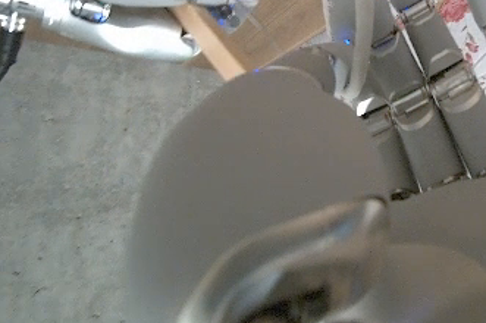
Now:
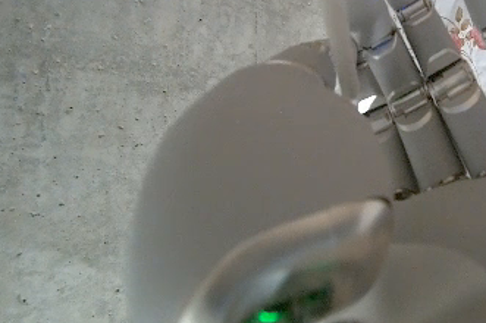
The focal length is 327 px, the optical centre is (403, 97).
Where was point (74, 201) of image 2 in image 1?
out of view
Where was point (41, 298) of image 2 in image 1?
out of view
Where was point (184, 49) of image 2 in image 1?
[104, 164]
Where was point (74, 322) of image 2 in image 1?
out of view
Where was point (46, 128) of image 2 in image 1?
out of view
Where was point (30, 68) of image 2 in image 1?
out of view
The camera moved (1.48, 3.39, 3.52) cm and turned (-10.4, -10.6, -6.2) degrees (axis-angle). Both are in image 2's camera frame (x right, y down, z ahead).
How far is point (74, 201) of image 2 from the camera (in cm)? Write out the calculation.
In image 1: out of view, so can't triangulate
Depth by eye ≈ 57.3 cm
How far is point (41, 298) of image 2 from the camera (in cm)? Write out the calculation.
In image 1: out of view, so can't triangulate
Depth by eye ≈ 53.9 cm
